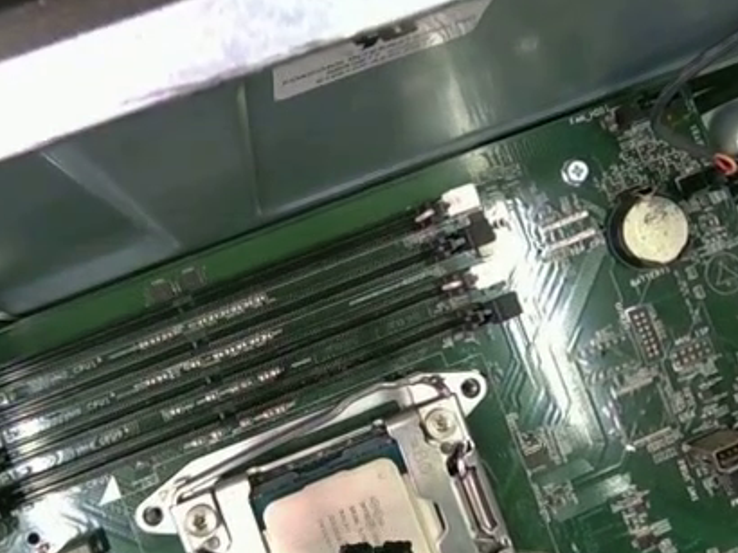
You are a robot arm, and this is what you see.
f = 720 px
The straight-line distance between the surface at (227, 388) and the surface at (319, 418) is 27 millimetres.
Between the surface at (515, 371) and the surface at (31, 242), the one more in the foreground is the surface at (31, 242).
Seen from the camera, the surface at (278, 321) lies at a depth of 198 millimetres.
